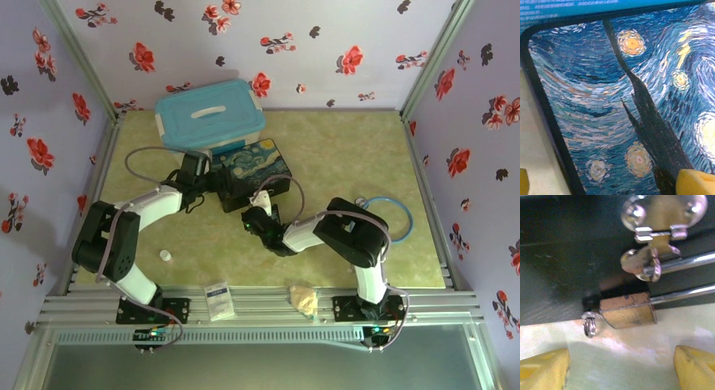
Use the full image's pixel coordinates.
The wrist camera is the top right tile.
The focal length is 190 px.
(1) Operator question: how far should I jog the arm left/right and up/down to center on the lid at (x=638, y=112)?
Solution: 19 millimeters right and 22 millimeters up
(2) Along the approach axis only, how far from the fingertips to the lid at (x=638, y=112)?
Solution: Approximately 16 millimeters
